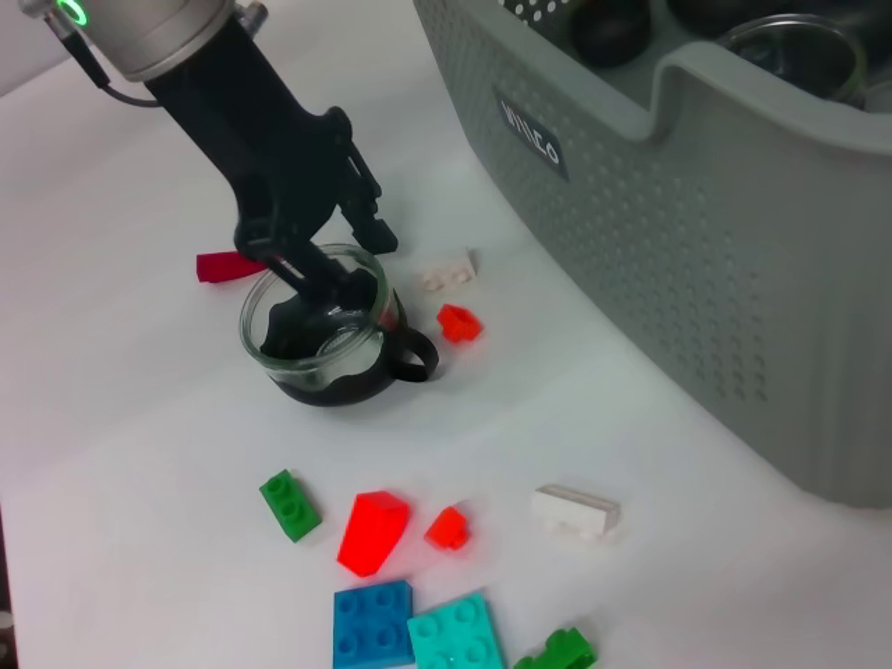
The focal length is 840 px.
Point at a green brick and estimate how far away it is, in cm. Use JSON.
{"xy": [296, 514], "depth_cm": 38.0}
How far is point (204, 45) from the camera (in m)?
0.311
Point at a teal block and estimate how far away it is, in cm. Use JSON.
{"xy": [453, 637], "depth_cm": 32.6}
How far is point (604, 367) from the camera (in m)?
0.388
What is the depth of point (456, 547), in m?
0.353
